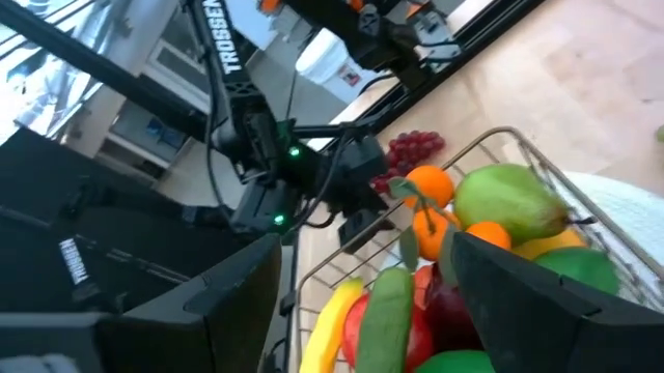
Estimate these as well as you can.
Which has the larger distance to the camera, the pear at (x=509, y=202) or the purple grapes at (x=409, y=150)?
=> The purple grapes.
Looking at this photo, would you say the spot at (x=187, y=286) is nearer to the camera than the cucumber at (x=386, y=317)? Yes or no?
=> Yes.
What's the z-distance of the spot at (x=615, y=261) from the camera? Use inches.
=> 10.9in.
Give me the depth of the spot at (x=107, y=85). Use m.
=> 0.587m.
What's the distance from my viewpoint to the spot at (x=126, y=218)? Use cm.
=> 208.9cm.
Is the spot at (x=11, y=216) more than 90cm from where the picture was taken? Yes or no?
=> Yes.
